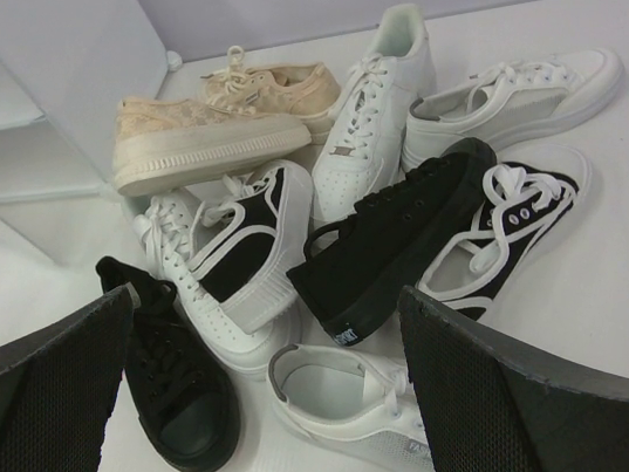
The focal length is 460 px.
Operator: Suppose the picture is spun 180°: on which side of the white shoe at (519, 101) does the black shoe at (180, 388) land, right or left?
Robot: right
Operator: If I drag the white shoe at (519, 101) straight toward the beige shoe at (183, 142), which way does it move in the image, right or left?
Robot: left
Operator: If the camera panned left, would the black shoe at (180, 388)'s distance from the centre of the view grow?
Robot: no
